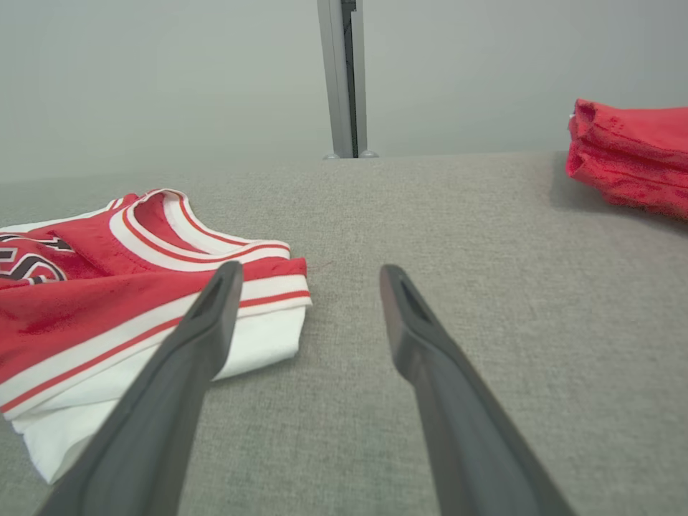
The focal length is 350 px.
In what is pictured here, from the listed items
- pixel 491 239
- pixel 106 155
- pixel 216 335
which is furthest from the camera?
pixel 106 155

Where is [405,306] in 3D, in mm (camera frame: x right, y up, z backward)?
(15, -12, -90)

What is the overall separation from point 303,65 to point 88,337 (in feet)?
1.792

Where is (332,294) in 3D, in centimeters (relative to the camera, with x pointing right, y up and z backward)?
(-0.7, -2.0, -20.0)

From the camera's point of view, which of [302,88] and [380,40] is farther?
[302,88]

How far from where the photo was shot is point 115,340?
16.2 centimetres

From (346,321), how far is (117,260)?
14.6 cm

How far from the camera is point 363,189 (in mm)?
299

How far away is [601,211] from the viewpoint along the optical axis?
9.73 inches

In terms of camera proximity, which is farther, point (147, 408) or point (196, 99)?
point (196, 99)

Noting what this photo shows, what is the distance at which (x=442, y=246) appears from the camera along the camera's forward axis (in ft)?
0.744

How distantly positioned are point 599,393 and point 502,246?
9.7 cm

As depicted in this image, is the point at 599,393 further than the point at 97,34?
No

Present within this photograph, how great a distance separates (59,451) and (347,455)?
12.5cm

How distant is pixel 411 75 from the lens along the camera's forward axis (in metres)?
0.567

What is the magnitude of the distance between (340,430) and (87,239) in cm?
19.8

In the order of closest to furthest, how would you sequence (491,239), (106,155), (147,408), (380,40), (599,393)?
(147,408), (599,393), (491,239), (380,40), (106,155)

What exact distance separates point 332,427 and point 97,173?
0.882 metres

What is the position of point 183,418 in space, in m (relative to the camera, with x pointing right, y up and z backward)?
(-0.030, -0.030, -0.064)

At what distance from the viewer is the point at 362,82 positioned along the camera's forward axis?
22.98 inches

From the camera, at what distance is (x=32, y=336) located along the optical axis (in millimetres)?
160

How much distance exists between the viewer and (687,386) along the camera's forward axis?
0.149 meters

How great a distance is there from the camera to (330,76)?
580 mm
